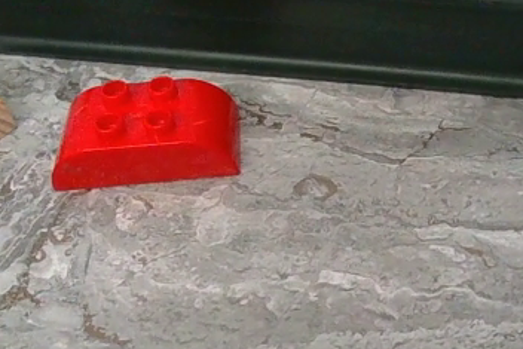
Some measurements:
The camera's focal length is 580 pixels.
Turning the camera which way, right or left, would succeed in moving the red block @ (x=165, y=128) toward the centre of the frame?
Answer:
left
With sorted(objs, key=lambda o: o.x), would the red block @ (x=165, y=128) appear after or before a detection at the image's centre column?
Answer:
before
